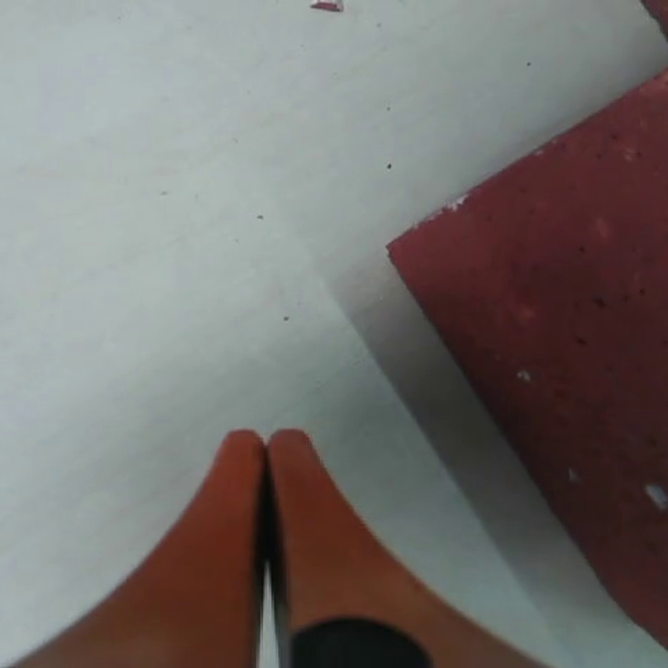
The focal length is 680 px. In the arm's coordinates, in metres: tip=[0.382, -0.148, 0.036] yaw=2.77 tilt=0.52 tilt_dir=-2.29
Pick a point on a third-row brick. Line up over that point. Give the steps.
Third-row brick: pixel (581, 376)
Going straight down, the gripper lands at: (226, 458)
Error right in the picture ≈ 0.065 m
Error up in the picture ≈ 0.019 m
Picture right, in the arm's axes = (cos(yaw), sin(yaw)) = (cos(2.77), sin(2.77)) = (-0.932, 0.363)
Picture up, in the arm's axes = (-sin(yaw), cos(yaw)) = (-0.363, -0.932)
Move = error right × picture right + error up × picture up = 0.065 × (-0.932, 0.363) + 0.019 × (-0.363, -0.932) = (-0.067, 0.006) m
New position = tip + move = (0.382, -0.148) + (-0.067, 0.006) = (0.315, -0.142) m
Length of the move = √((-0.067)² + 0.006²) = 0.067 m
Lined up before moving (within 0.02 m)? 0.067 ≥ 0.02, so no
